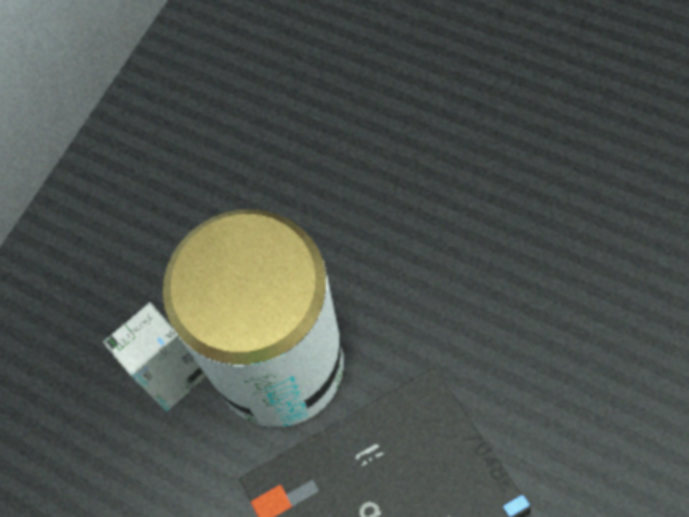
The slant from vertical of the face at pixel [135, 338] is 90 degrees.
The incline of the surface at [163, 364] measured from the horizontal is 90 degrees.
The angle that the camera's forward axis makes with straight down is 22 degrees.
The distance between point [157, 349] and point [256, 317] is 7.2cm.
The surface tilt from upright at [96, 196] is 90 degrees.
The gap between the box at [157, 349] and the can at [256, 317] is 0.4cm.
